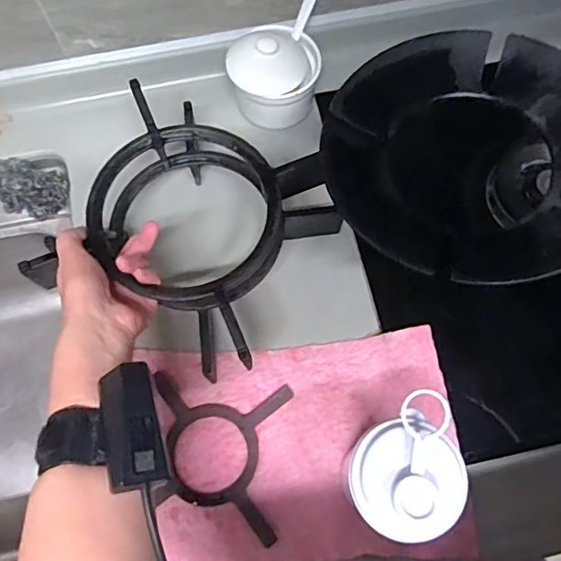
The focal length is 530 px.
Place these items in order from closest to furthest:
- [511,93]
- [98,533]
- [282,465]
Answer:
[98,533] → [511,93] → [282,465]

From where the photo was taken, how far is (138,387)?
0.310 m

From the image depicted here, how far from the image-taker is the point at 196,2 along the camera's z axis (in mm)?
547

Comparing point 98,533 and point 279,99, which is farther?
point 279,99

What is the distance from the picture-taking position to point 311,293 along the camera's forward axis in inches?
21.50

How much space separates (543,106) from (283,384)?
1.055ft

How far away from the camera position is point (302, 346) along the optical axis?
0.516 meters

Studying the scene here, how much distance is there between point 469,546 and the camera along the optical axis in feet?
1.488

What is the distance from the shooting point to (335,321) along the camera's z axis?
0.534 m

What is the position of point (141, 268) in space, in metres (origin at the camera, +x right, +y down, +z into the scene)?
(-0.113, -0.010, 0.429)

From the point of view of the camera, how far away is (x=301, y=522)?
1.513 feet

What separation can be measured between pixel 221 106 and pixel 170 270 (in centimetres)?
20.8

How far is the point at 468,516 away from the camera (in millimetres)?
457

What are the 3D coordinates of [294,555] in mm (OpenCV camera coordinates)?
(12, 236, 453)

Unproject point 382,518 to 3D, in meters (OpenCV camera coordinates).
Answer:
(0.068, 0.159, 0.353)

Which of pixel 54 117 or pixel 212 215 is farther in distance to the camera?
pixel 54 117

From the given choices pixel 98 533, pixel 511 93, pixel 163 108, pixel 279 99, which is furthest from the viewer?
pixel 163 108

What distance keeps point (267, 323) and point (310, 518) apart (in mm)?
182

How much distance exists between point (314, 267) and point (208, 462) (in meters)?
0.220

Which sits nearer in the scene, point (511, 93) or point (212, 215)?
point (511, 93)

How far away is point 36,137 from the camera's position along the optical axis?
62.9 cm

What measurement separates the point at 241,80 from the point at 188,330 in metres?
0.261

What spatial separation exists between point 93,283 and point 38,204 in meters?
0.243
